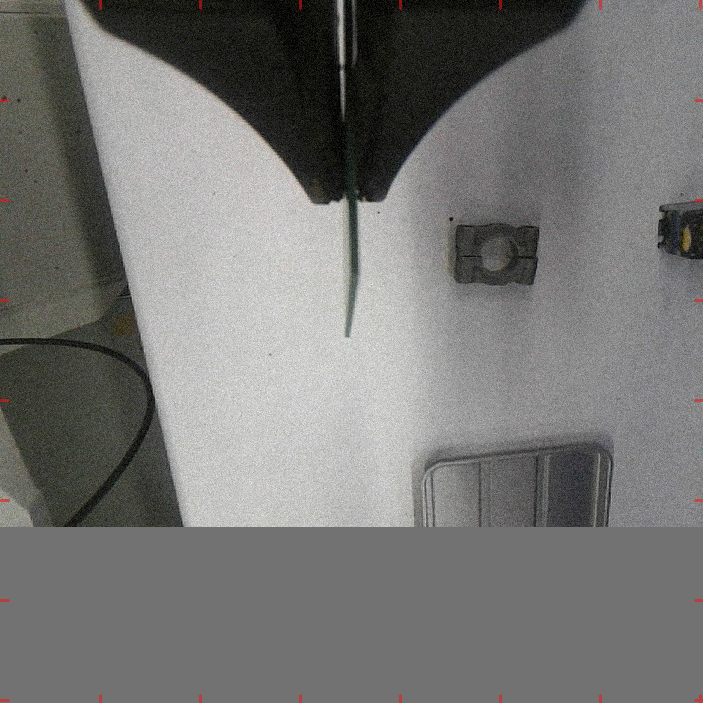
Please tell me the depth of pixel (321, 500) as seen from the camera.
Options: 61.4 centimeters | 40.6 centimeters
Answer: 40.6 centimeters
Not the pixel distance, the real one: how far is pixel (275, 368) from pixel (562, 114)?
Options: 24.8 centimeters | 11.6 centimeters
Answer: 24.8 centimeters
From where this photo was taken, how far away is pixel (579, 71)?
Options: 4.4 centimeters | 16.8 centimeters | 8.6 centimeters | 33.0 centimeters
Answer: 33.0 centimeters
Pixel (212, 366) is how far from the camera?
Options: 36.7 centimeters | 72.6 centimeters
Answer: 36.7 centimeters
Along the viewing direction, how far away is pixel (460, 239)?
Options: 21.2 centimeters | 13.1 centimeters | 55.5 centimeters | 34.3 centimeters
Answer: 34.3 centimeters
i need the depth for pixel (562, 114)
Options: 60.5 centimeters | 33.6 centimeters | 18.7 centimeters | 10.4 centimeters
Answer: 33.6 centimeters
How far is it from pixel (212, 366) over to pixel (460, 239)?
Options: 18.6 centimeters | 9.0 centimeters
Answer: 18.6 centimeters
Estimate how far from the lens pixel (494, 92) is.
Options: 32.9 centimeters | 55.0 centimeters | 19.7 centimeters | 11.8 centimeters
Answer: 32.9 centimeters
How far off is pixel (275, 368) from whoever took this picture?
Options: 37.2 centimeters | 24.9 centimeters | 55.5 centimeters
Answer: 37.2 centimeters
